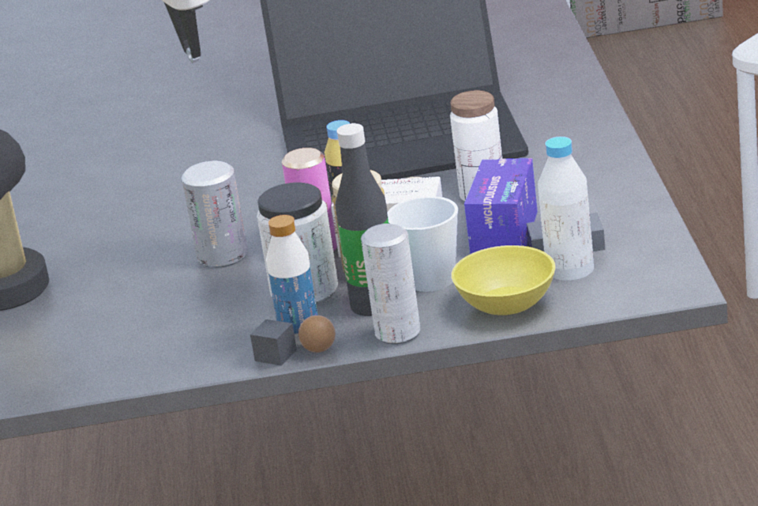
Query: Estimate the distance from the camera to the ball at x=317, y=334.
Result: 2.32 m
Query: Camera-to-pixel x=378, y=460 range?
Result: 3.24 m
Query: What distance separates the bowl at x=504, y=278 from the camera?
Result: 2.42 m
Query: I need to know which of pixel x=17, y=269 and pixel x=418, y=379 is farther from the camera.
Result: pixel x=418, y=379
Query: Which one is closer to the lens, pixel x=400, y=90 or the cup at x=429, y=239, in this image?
Result: the cup at x=429, y=239
Query: Give me the range from the camera to the box at x=500, y=204.
Result: 2.46 m
Query: What's the distance from my viewpoint to pixel x=318, y=160?
Result: 2.50 m
